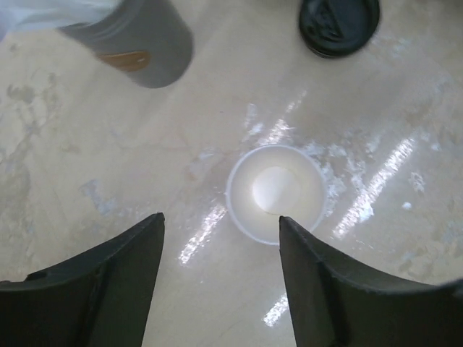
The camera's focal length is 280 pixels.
If I wanted my jaws lined up with the lid seen at (335,27), how far would I slide sideways? right 12.7 cm
Moving forward 40 cm along where it's aimed, does the hand stay short of the lid seen at (335,27)? Write 1 for yes and 0 for no. 0
